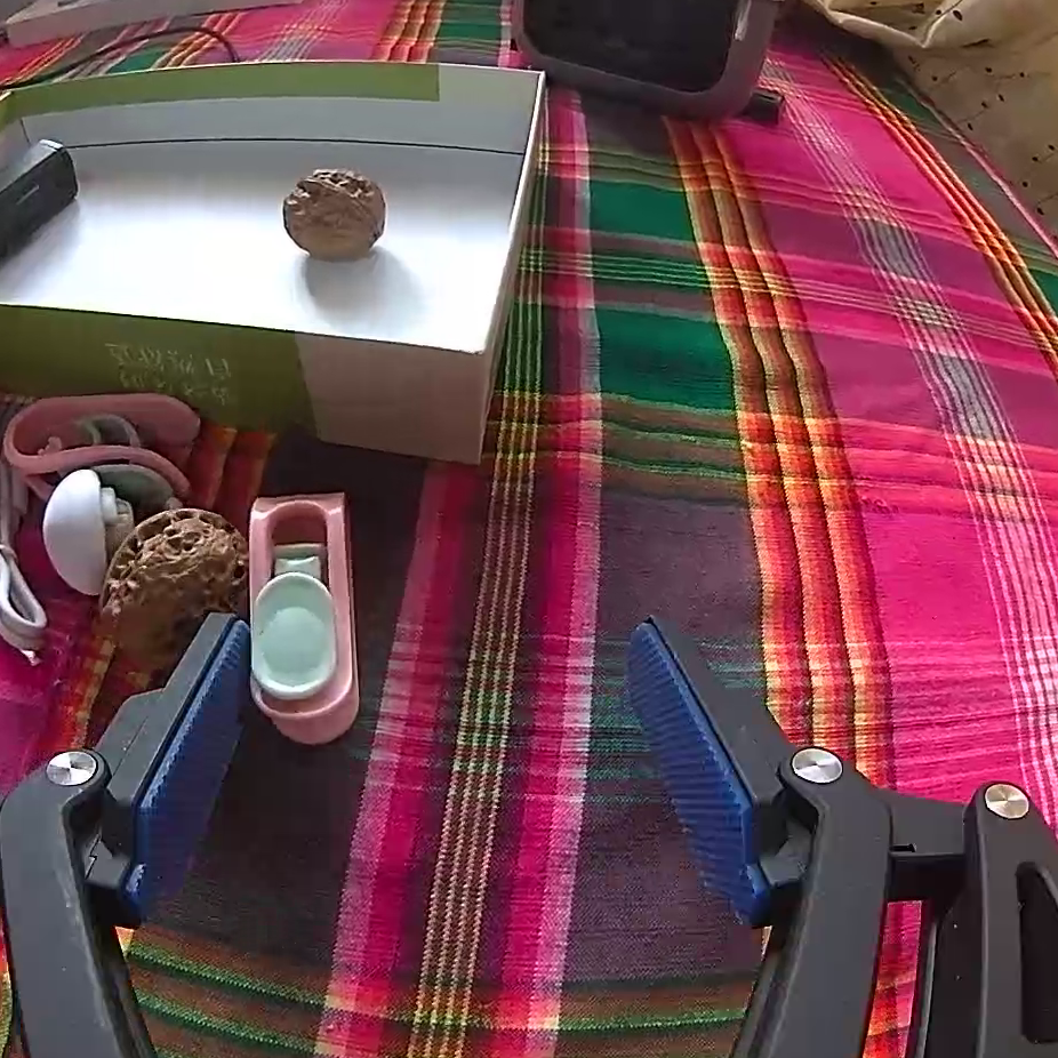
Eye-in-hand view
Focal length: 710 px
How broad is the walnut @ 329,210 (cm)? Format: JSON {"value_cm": 3.0}
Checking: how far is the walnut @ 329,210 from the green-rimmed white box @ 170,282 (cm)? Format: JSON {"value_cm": 5.6}
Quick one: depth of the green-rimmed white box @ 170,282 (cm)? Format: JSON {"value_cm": 20.5}
